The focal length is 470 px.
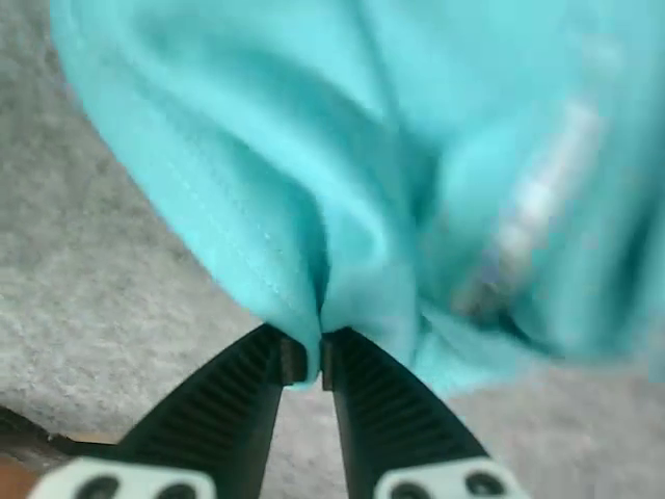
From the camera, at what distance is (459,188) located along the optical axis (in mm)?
107

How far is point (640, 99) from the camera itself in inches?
3.72

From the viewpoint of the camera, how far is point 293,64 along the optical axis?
0.093m

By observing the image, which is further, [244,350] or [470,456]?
[244,350]

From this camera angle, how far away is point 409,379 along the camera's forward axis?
103 millimetres

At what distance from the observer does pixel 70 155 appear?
117mm

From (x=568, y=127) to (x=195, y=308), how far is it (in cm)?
11.6

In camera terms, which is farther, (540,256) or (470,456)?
(540,256)

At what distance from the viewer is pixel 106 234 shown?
134 mm

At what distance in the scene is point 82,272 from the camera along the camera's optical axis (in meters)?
0.145

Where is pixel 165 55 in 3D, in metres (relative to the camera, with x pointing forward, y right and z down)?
(0.090, -0.034, -0.037)

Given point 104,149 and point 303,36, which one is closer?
point 303,36

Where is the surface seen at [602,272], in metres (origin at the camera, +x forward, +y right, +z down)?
(0.117, 0.064, 0.006)

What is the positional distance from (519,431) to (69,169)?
16.9 cm

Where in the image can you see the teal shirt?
[416, 167]

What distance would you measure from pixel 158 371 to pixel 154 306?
36mm

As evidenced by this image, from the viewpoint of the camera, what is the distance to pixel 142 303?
0.151 meters
